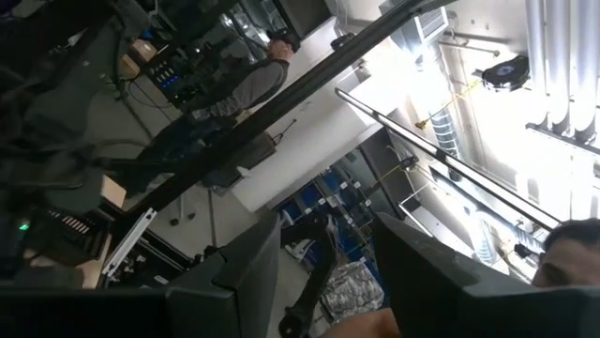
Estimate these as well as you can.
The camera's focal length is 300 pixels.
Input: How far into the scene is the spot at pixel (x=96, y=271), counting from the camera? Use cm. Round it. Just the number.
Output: 56
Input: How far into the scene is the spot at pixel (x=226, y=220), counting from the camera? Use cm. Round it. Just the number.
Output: 385
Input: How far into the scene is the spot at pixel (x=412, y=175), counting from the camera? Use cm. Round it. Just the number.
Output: 524
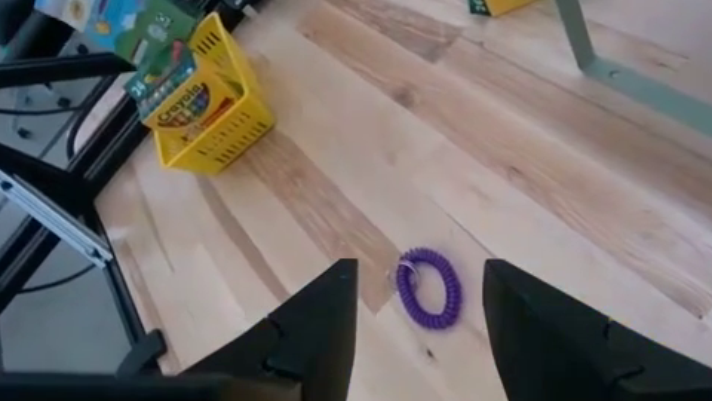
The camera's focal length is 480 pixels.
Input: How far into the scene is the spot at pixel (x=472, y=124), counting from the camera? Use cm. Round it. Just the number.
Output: 36
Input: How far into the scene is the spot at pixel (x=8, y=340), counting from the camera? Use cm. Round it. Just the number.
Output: 219
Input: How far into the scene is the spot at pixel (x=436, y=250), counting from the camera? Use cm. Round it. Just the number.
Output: 34
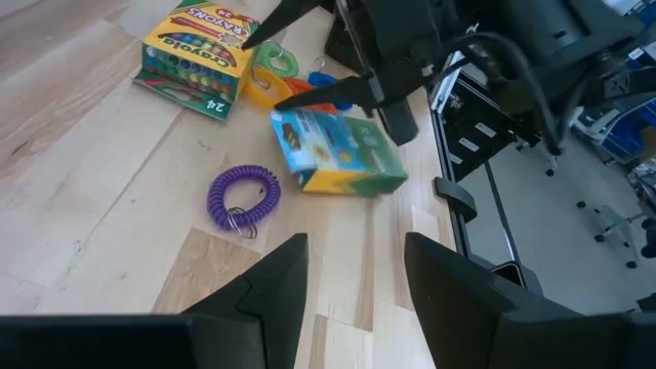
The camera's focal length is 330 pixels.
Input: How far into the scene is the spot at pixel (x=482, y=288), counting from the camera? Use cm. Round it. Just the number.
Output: 7
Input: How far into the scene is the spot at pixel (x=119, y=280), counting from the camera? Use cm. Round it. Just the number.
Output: 16
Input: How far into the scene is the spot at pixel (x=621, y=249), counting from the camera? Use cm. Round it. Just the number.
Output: 297
